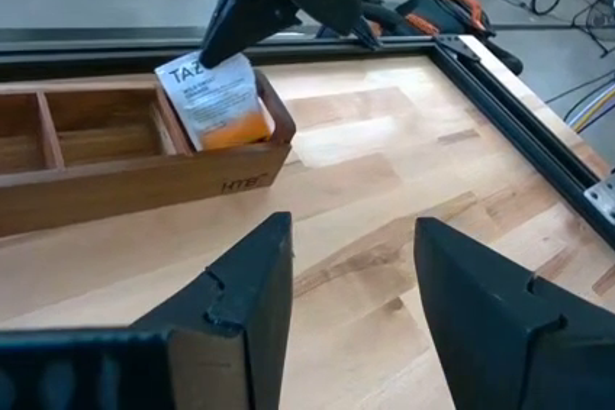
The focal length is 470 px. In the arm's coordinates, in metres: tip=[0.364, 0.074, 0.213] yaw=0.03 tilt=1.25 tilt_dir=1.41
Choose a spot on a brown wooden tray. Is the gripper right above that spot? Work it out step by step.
Brown wooden tray: at (25, 178)
Spot straight below the gripper: below the image
Error right in the image ≈ -0.106 m
Error up in the image ≈ 0.112 m
Image right, in the arm's axes = (cos(yaw), sin(yaw)) = (cos(0.03), sin(0.03)) = (1.000, 0.030)
Image up, in the arm's axes = (-sin(yaw), cos(yaw)) = (-0.030, 1.000)
Move = error right × image right + error up × image up = -0.106 × (1.000, 0.030) + 0.112 × (-0.030, 1.000) = (-0.109, 0.109) m
Target = tip + move = (0.364, 0.074) + (-0.109, 0.109) = (0.255, 0.183) m
Distance to move = √((-0.109)² + 0.109²) = 0.154 m
Lined up (within 0.02 m)? 0.154 ≥ 0.02, so no
